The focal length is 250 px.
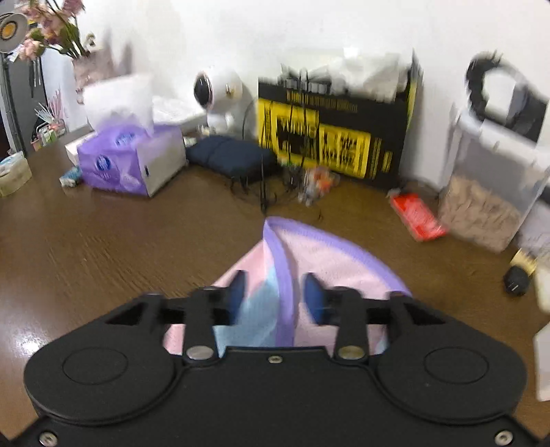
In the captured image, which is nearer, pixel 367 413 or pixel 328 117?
pixel 367 413

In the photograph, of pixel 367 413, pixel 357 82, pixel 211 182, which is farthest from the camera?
pixel 211 182

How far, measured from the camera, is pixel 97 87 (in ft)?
0.820

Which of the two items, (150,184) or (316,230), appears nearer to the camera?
(316,230)

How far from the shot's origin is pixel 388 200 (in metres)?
0.279

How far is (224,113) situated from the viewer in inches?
15.75

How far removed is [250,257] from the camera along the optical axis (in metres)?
0.208

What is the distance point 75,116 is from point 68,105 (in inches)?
7.10

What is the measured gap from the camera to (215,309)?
0.085 m

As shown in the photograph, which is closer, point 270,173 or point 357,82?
point 357,82

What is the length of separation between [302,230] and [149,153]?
199 mm

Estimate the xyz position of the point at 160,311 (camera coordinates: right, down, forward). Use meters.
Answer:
(-0.038, 0.032, 0.075)

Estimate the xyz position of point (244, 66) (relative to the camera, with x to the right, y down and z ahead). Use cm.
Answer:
(-5.5, -25.5, 39.0)

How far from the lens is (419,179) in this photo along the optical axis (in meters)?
0.315

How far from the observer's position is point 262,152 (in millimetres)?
316

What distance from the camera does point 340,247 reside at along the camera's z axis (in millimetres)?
214

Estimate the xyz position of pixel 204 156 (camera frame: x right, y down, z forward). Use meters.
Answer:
(-0.096, -0.078, 0.332)

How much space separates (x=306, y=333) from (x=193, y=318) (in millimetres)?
103

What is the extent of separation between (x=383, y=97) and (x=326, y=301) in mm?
218

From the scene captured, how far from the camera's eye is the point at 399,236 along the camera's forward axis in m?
0.231

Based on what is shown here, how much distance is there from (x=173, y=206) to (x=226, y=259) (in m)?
0.107

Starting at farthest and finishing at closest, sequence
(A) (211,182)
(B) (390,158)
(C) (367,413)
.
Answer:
(A) (211,182)
(B) (390,158)
(C) (367,413)

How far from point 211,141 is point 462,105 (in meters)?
0.322
